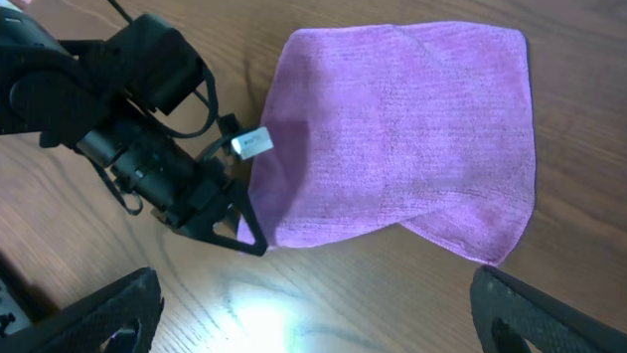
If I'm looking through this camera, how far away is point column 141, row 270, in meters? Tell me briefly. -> From the viewpoint of this photo, point column 141, row 270 is 0.089 m away.
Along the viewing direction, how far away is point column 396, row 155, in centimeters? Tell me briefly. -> Point column 396, row 155 lies at roughly 35.3 cm from the camera.
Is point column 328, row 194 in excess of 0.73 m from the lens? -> no
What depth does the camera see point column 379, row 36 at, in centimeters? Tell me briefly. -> In this image, the depth of point column 379, row 36 is roughly 40.2 cm.
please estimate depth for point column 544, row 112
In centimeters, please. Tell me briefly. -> The camera sees point column 544, row 112 at a depth of 32.8 cm.
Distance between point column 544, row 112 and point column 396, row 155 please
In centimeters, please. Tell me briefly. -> The real-world distance between point column 544, row 112 and point column 396, row 155 is approximately 15.3 cm.
